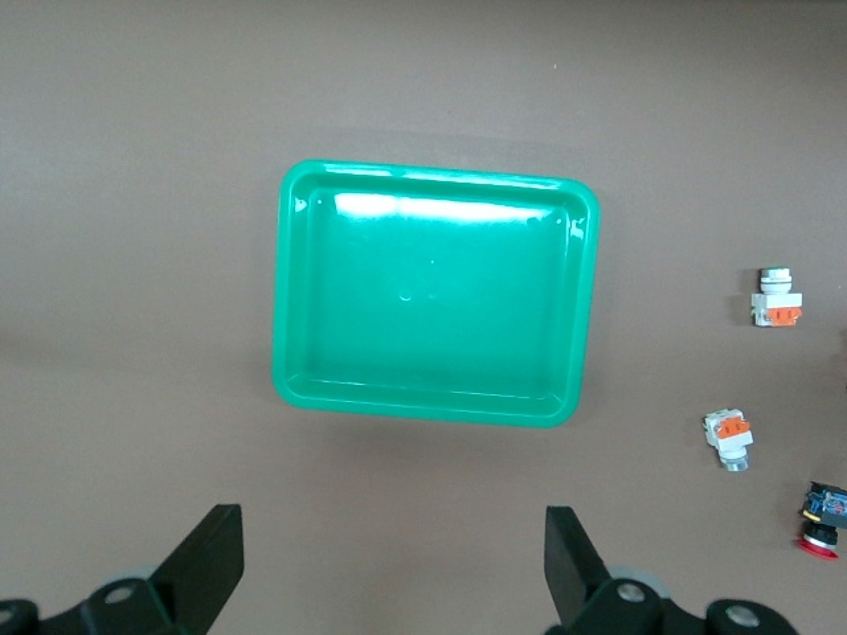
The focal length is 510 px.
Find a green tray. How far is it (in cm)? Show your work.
Location: (430, 293)
Edges: (273, 281), (590, 306)
Size in pixels = √((590 - 273)² + (306 - 281)²) = 318 px
Physical size ≈ 33.4 cm
Depth = focal length · physical size / size in pixels = 510 · 33.4 / 318 = 53.6 cm
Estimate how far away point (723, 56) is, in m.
0.53
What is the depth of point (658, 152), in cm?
54.7
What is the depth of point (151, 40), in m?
0.54
